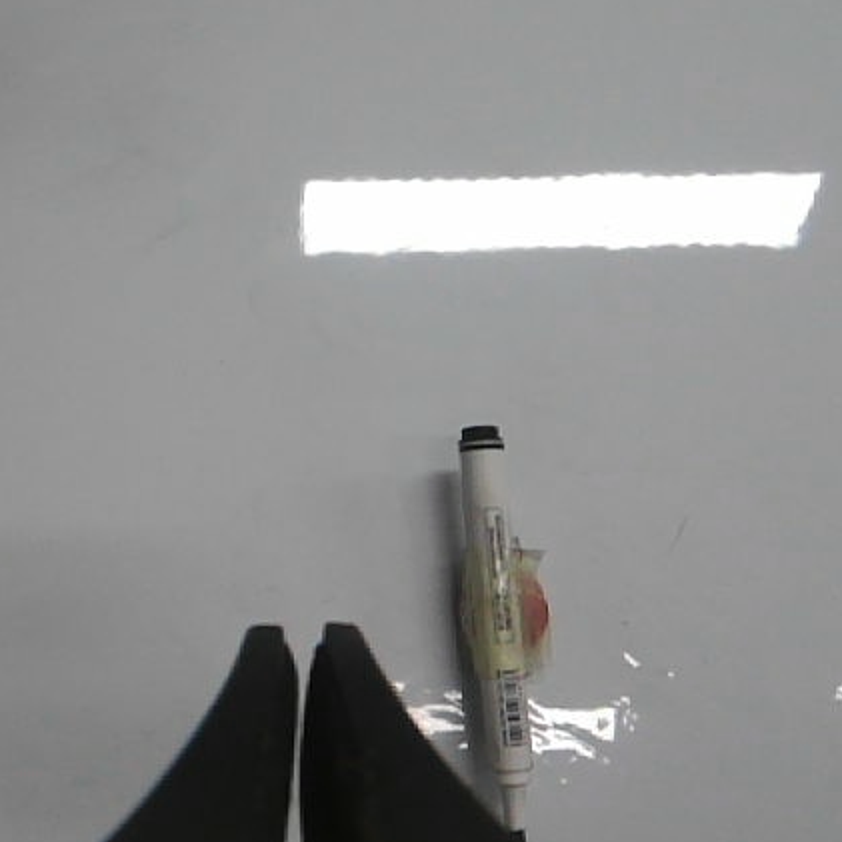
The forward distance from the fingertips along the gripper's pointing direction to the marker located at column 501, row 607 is 18.1 cm.
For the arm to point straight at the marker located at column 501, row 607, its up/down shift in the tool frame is 9.9 cm down.
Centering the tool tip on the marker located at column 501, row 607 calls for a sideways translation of 6.8 cm right.
